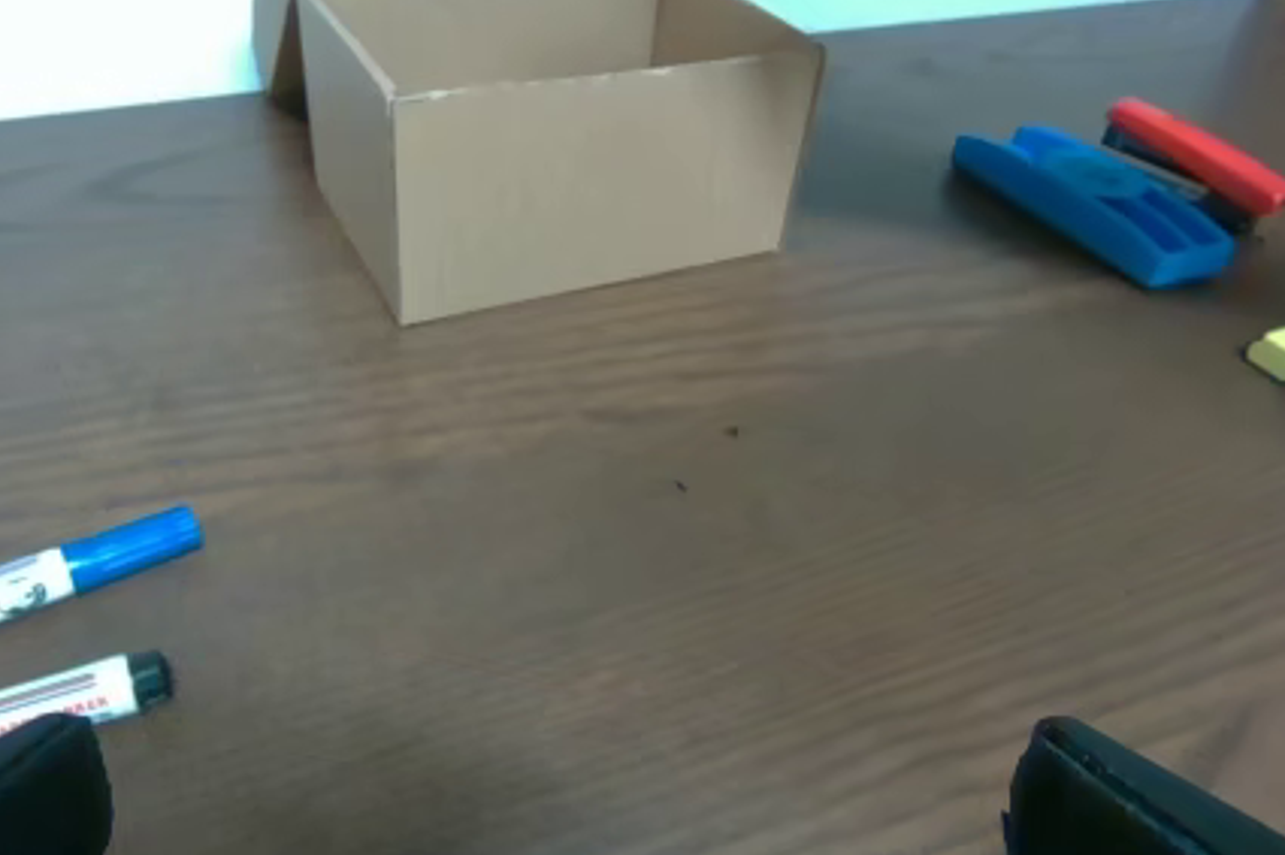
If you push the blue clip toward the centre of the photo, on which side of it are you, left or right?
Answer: Right
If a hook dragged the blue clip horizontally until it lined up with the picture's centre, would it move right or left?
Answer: Left
